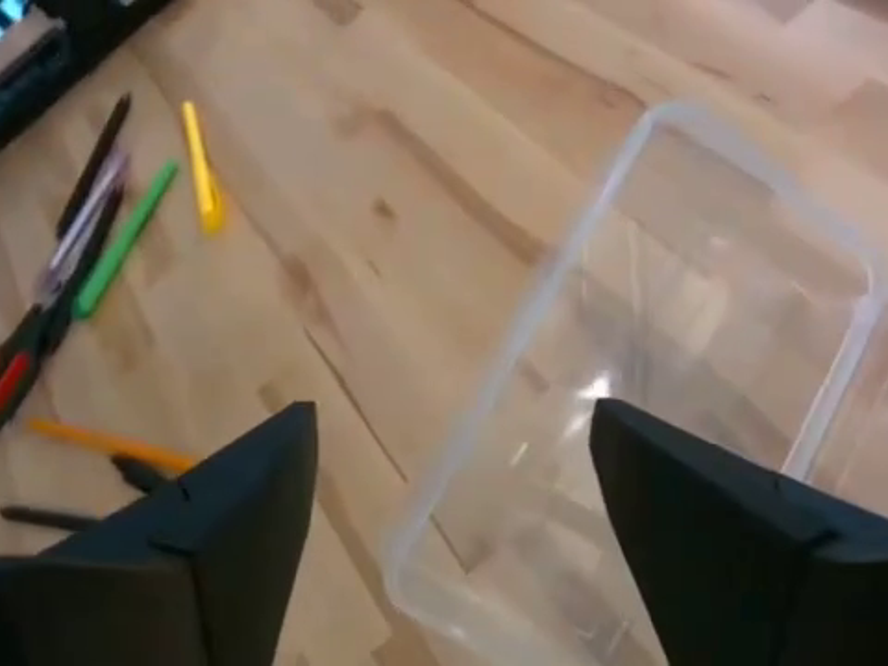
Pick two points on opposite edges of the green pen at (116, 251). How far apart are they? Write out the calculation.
Real span ≈ 13.8 cm
Edge pixels: (76, 318), (172, 162)
Apparent span = √((172 − 76)² + (318 − 162)²) = 183 px
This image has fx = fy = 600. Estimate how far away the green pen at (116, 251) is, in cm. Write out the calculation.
Distance from the camera = focal length × real span ÷ apparent span = 600 × 13.8 ÷ 183 = 45.2 cm
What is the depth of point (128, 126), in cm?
51.1
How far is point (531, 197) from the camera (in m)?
0.34
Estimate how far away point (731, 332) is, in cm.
27.9
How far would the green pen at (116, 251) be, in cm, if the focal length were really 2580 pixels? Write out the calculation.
Distance from the camera = focal length × real span ÷ apparent span = 2580 × 13.8 ÷ 183 = 194.6 cm
